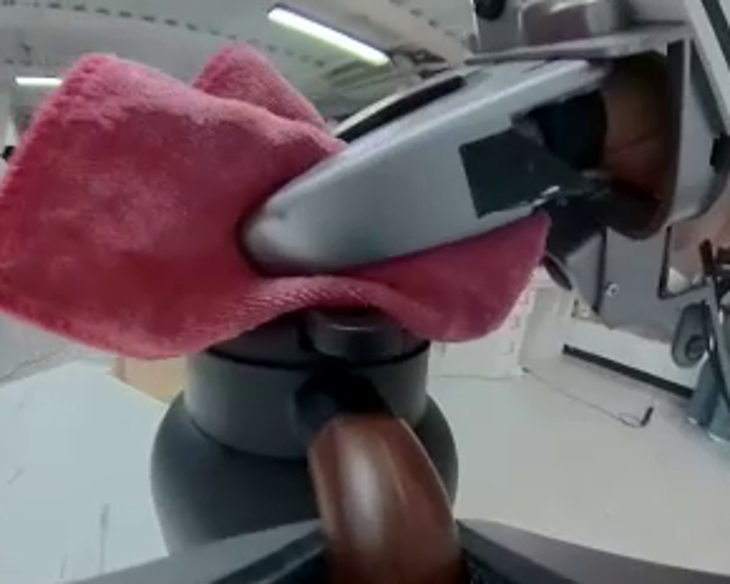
When the surface at (247, 280) and the surface at (39, 358) are compared by camera distance, the farther is the surface at (39, 358).
When the surface at (129, 200) and the surface at (404, 293) are compared by camera distance, the farther is the surface at (404, 293).
The surface at (129, 200) lies at a distance from the surface at (404, 293) of about 8.9 cm.
Seen from the camera, the surface at (169, 290) lies at a depth of 11.3 cm.
